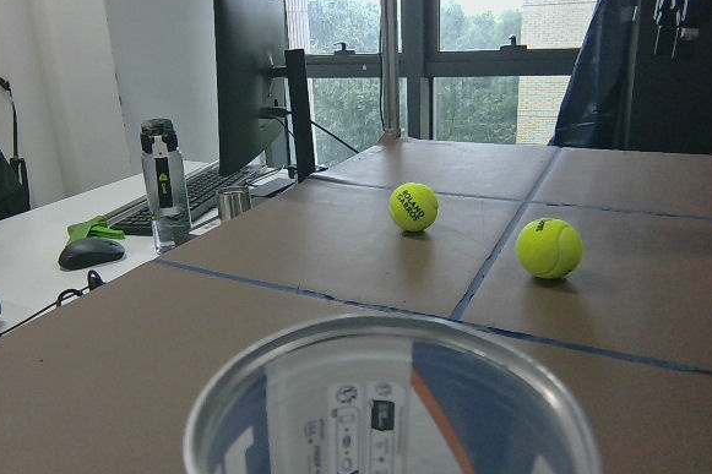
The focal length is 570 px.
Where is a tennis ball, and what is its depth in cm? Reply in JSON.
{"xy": [548, 243], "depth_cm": 60.4}
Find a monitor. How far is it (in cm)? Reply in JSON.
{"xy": [256, 63], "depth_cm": 110.9}
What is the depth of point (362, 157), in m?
1.25
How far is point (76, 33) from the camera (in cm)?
219.7
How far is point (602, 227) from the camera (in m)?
0.77
